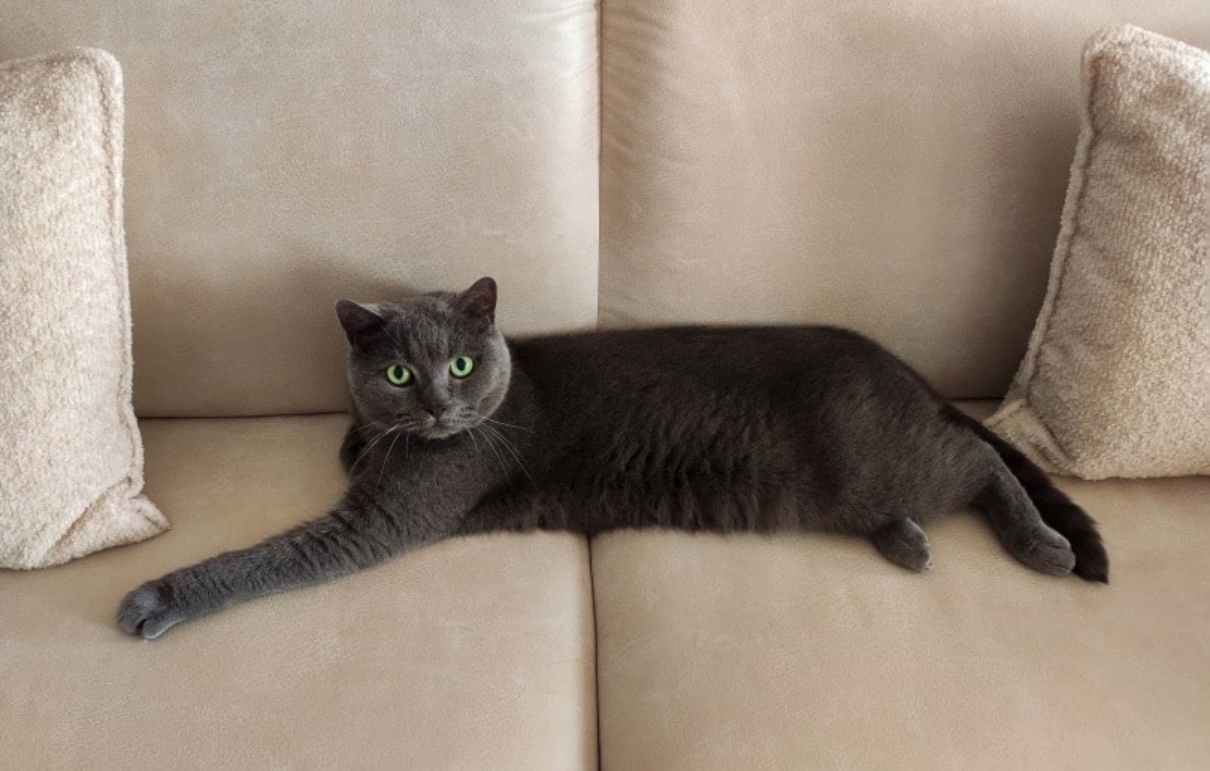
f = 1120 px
breadth of the gray cat: 159 mm
